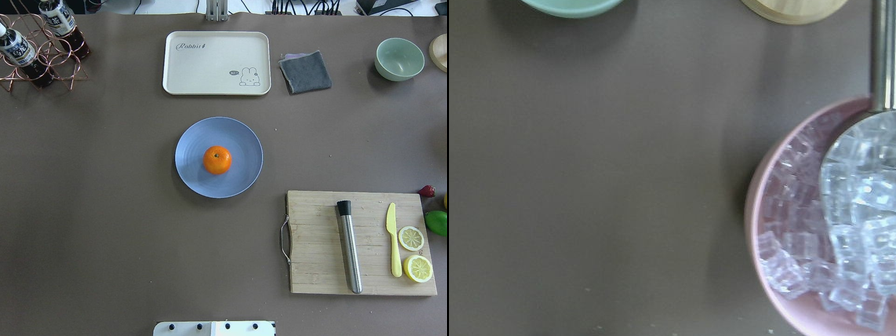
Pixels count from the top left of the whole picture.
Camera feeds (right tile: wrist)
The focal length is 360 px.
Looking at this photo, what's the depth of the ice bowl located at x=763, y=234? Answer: 12.9 inches
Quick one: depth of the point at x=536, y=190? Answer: 13.4 inches
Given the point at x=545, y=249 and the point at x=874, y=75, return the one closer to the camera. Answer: the point at x=874, y=75
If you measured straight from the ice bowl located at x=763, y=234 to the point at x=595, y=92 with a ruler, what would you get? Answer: 8.0 inches
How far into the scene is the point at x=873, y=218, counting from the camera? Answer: 11.5 inches
